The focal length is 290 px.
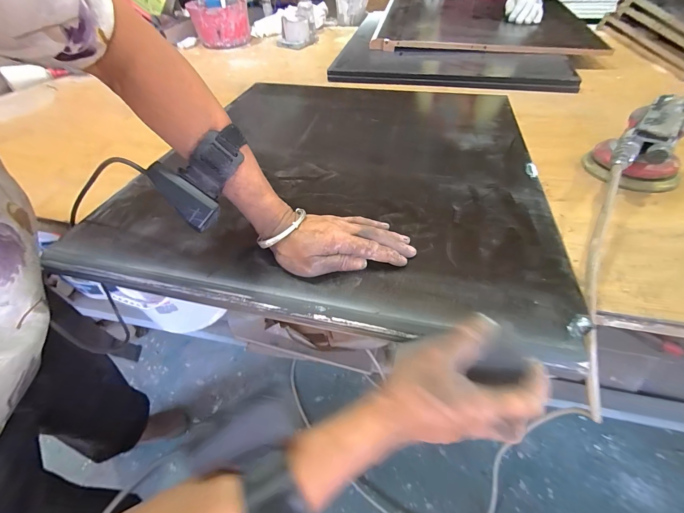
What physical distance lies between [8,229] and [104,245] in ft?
0.49

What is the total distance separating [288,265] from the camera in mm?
302

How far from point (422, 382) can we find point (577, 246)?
10.69 inches

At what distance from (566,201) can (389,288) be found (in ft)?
0.97

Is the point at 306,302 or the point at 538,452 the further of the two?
the point at 538,452

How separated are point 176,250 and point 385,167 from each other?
12.02 inches

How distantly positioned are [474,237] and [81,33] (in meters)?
0.38

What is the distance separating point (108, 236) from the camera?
35.5 cm

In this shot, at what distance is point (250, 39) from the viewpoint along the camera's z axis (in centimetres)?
107.1

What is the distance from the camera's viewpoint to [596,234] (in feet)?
0.96

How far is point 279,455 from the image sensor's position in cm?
19.9

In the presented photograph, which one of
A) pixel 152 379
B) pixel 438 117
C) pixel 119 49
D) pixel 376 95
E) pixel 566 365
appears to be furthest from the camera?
pixel 152 379

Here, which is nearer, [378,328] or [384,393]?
[384,393]

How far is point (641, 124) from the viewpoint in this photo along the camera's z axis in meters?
0.37

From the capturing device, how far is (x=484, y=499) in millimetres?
761

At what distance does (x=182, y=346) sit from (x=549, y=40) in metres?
1.50

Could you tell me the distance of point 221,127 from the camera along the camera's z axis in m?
0.27

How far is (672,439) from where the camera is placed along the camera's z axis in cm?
84.0

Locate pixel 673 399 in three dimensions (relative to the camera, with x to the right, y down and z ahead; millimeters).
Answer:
(788, 339, 698)

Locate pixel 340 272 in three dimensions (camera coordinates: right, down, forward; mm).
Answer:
(-1, 17, 309)

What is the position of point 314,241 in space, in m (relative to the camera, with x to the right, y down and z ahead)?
(-0.027, -0.014, 0.288)

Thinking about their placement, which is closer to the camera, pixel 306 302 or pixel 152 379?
pixel 306 302

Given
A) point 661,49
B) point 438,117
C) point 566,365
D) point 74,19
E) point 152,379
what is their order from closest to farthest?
point 74,19
point 566,365
point 438,117
point 661,49
point 152,379
